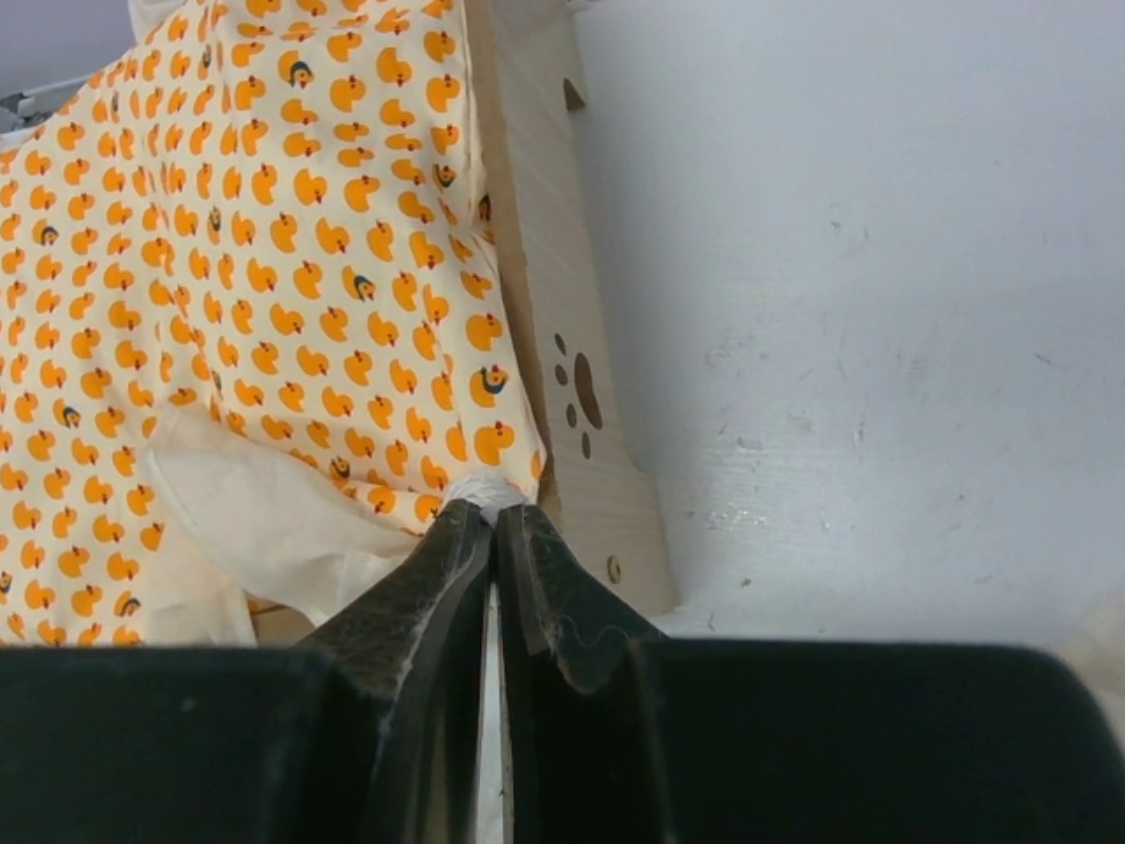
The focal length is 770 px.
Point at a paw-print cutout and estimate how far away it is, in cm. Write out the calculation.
Location: (572, 377)
Endpoints: (564, 339), (592, 448)
Span in the image = √((592 - 564)² + (448 - 339)²) = 113 px
True span ≈ 5.1 cm
Depth = focal length × true span / span in the image = 770 × 5.1 / 113 = 34.8 cm
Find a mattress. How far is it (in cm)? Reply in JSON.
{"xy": [215, 254], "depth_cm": 36.0}
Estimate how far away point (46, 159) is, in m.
0.440
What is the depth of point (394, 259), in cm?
31.3
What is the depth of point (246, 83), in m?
0.332
